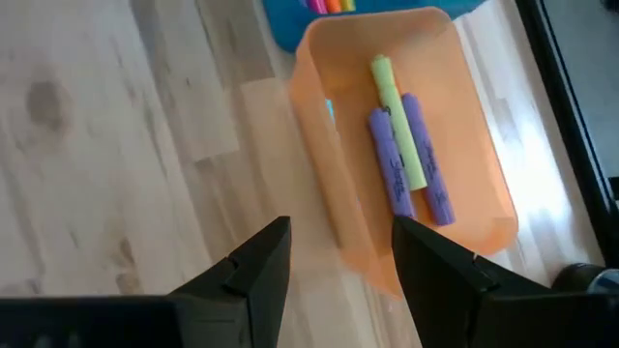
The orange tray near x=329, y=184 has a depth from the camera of 23cm.
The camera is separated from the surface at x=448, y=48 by 25cm.
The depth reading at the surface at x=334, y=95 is 27cm.
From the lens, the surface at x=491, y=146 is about 24cm away.
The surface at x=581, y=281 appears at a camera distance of 32cm.
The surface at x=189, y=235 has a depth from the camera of 22cm.
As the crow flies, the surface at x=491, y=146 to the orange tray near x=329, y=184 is 13cm.
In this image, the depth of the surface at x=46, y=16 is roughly 20cm.
